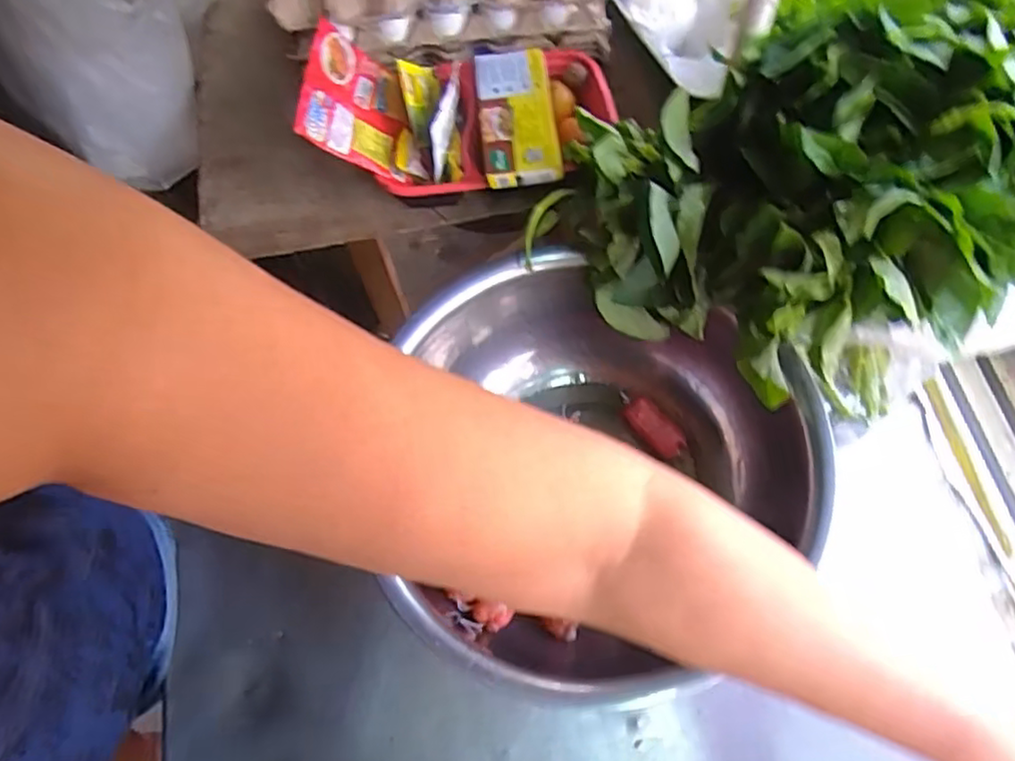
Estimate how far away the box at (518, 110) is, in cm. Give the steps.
Endpoints: (507, 50), (526, 186)
Physical span ≈ 11.7 cm
Span in pixels = √((526 − 507)² + (186 − 50)²) = 137 px
Focal length ≈ 660 px
Distance = focal length × physical span ÷ span in pixels = 660 × 11.7 ÷ 137 = 56.4 cm
